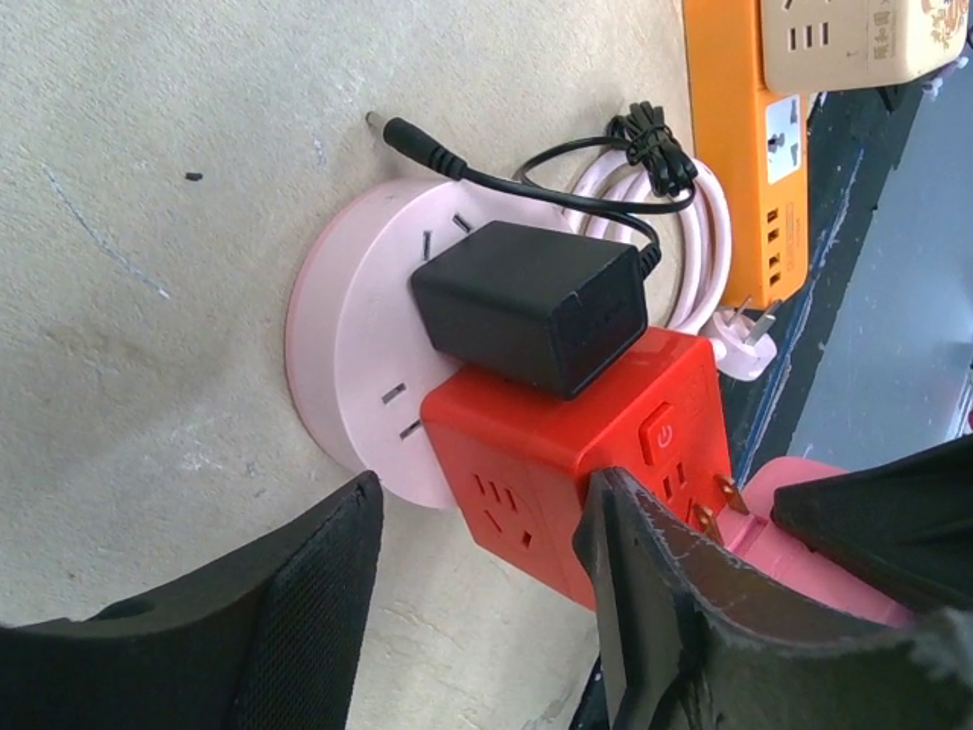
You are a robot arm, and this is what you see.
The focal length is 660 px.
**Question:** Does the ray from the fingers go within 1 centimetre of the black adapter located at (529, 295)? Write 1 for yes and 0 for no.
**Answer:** 0

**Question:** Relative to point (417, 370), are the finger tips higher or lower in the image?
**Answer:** lower

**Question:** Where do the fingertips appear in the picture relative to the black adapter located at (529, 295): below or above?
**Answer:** below

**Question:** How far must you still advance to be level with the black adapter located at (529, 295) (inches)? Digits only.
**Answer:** 1.2

